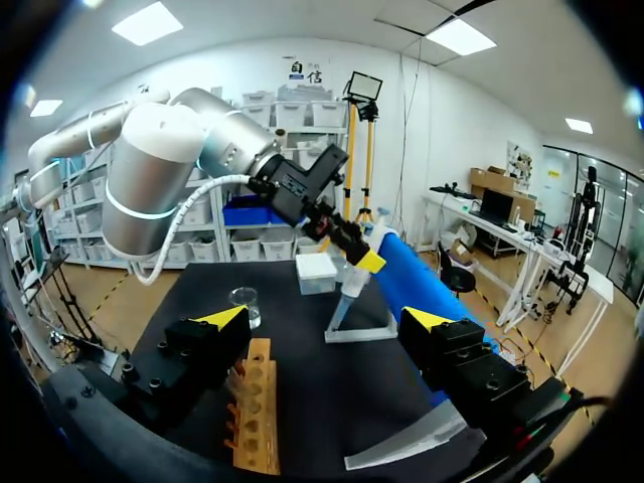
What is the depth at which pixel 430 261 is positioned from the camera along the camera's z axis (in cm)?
236.4

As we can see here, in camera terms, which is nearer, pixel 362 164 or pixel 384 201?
pixel 362 164

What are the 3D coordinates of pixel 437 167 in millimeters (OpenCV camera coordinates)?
(1514, -912, 2503)

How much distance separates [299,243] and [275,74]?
1.882 m

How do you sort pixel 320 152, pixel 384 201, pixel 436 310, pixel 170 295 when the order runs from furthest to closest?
pixel 384 201 > pixel 320 152 > pixel 170 295 > pixel 436 310

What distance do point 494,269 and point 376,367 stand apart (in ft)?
8.730

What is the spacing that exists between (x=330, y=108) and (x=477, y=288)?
225.2 cm

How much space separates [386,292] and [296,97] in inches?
90.85

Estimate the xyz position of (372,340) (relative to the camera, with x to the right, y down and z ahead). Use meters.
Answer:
(0.104, 0.235, 0.422)

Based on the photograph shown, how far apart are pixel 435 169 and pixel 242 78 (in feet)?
8.712

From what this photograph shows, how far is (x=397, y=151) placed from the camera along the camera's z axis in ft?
7.656

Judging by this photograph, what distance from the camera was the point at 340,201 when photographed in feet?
7.615

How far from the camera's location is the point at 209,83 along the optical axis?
1671 millimetres

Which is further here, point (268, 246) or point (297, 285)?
point (268, 246)

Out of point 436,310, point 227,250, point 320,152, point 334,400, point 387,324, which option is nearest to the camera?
point 436,310

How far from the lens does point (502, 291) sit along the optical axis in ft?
5.372

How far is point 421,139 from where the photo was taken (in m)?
2.330

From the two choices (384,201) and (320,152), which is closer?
(320,152)

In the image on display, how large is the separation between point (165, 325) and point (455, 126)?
3.450 m

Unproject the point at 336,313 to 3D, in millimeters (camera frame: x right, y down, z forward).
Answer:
(21, 150, 385)

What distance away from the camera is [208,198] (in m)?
1.785

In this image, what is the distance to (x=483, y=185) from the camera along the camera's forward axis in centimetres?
233.6

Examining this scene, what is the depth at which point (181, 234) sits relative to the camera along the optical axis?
2.000m
